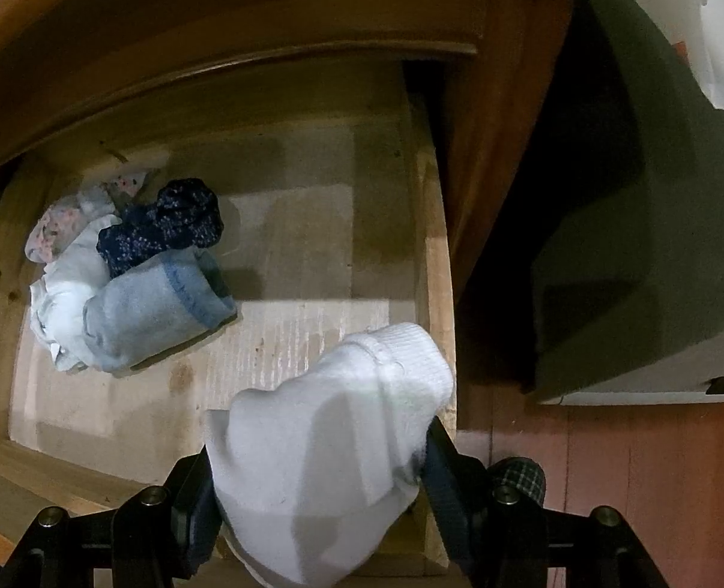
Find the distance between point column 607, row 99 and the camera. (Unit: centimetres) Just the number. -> 19.5
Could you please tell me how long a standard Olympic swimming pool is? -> A standard Olympic swimming pool is 50 metres long.
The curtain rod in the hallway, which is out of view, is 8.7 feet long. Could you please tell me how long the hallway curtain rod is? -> The hallway curtain rod is 8.7 feet long.
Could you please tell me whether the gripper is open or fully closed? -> The gripper is partly open, with its jaws apart around a white piece of fabric.
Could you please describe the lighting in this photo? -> Fairly dim, with shadows
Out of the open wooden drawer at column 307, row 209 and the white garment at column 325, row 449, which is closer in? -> white garment
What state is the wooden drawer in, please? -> Pulled open, mostly empty
